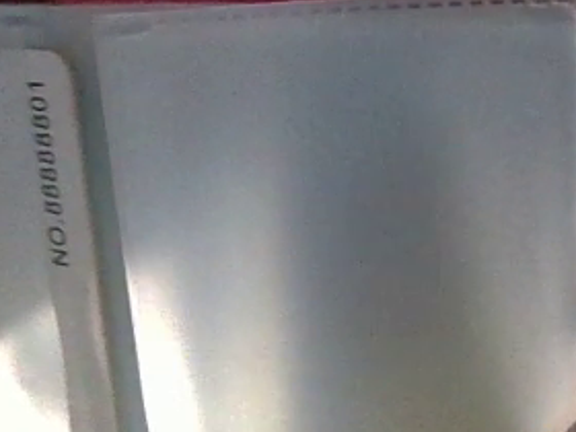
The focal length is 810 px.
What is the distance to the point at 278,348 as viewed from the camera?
10.0 centimetres

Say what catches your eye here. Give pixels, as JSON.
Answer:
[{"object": "empty clear sleeve", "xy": [342, 239]}]

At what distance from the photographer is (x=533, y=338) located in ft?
0.272

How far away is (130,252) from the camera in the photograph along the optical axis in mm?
107

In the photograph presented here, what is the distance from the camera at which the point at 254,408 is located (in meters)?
0.105

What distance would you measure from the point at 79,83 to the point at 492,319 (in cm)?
5.7

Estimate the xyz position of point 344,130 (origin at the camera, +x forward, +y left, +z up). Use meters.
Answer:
(0.086, -0.006, 0.009)

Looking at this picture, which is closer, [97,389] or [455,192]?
[455,192]

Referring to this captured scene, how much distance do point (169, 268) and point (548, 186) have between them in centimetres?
5.0

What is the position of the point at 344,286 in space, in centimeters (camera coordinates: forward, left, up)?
(9.2, -0.7, -0.8)

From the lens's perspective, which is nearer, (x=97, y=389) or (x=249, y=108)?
(x=249, y=108)

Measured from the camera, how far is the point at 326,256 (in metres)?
0.092

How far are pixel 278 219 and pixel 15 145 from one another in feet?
0.123

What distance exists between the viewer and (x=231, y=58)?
0.298 feet

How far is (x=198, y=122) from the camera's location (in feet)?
0.313

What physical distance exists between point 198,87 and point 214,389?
3.9cm

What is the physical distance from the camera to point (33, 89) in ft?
0.341
